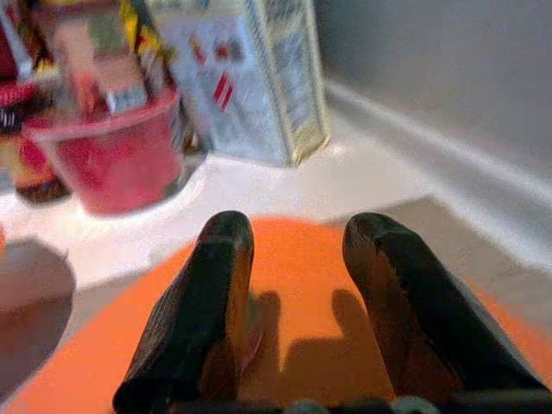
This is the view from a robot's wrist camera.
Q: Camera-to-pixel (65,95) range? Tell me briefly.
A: The distance from the camera to pixel (65,95) is 337mm.
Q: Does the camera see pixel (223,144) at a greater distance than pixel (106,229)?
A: Yes
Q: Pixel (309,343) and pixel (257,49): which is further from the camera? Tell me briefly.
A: Seen from the camera, of pixel (309,343) and pixel (257,49) the further one is pixel (257,49).
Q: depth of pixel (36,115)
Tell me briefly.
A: From the viewpoint of this photo, pixel (36,115) is 313mm away.
